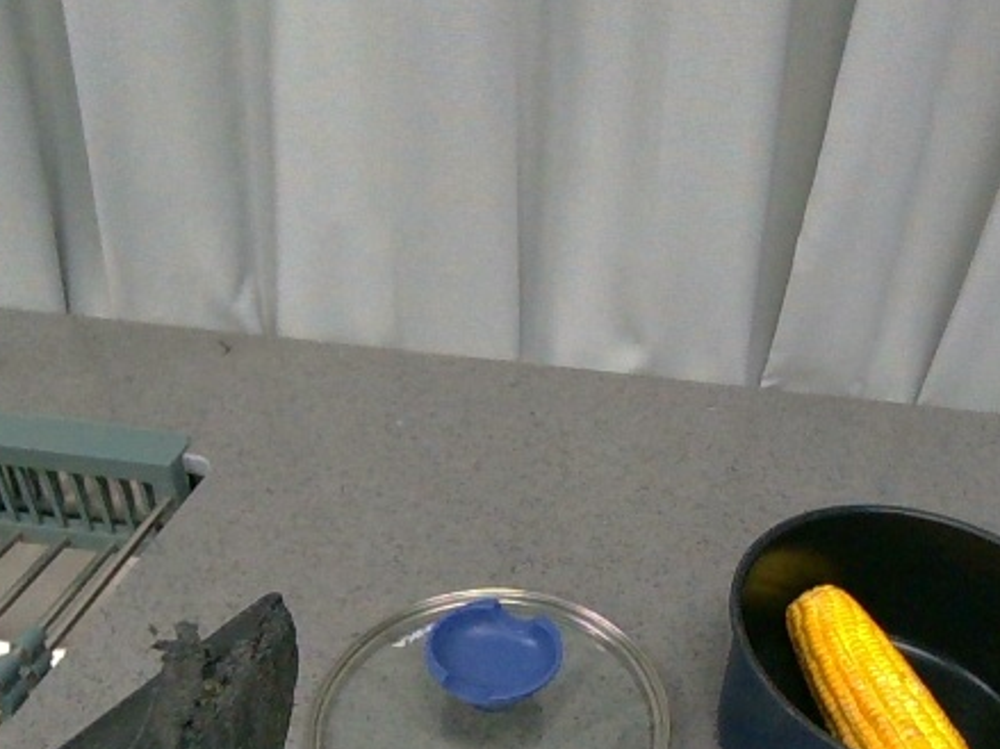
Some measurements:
**Question:** quick check: the corn located at (875, 704) left or right of the tool tip
Answer in a sentence.
**Answer:** Compared with the jaws, the corn located at (875, 704) is off to the right.

**Question:** I need to know whether the pot located at (973, 608) is less than 20 centimeters from the hand's fingertips. (yes/no)
**Answer:** no

**Question:** left or right for the lid located at (490, 731)
Answer in a sentence.
**Answer:** The lateral correction needed for the lid located at (490, 731) is to the left.

**Question:** Distance the end effector must still advance to come level with the lid located at (490, 731) in cm? Round it. Answer in a sentence.
**Answer:** The lid located at (490, 731) lies ahead of the gripper tips, along the gripper axis, by 23 centimeters.

**Question:** After going 9 centimeters forward, am I still short of the corn located at (875, 704)? (yes/no)
**Answer:** yes

**Question:** In the wrist image, what vertical offset does the corn located at (875, 704) have from the end effector's pointing axis in cm? Round it. Answer in a sentence.
**Answer:** For the arm to point straight at the corn located at (875, 704), its up/down shift in the gripper's own frame is 21 centimeters down.

